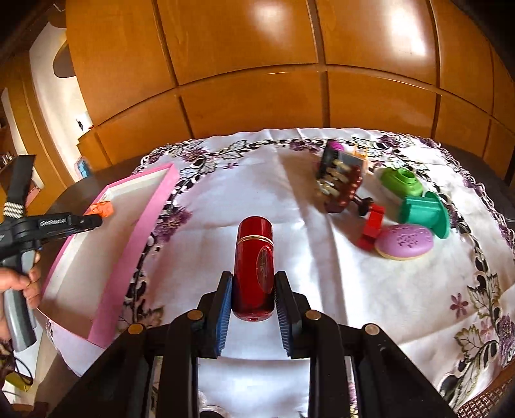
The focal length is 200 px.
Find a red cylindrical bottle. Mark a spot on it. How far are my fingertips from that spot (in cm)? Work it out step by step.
Where the fingertips would meet: pixel (254, 279), depth ≈ 12.9 cm
Red cylindrical bottle: pixel (253, 282), depth ≈ 10.7 cm
Ahead = object depth - fingertip depth = 10.7 - 12.9 = -2.2 cm
Right of the fingertips ≈ -0.1 cm
Down from the fingertips ≈ -0.4 cm
Distance = sqrt(ahead^2 + right^2 + down^2) = sqrt((-2.2)^2 + (-0.1)^2 + (-0.4)^2) = 2.2 cm
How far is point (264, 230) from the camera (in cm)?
13.3
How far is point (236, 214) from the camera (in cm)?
23.7
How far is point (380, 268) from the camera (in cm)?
15.6
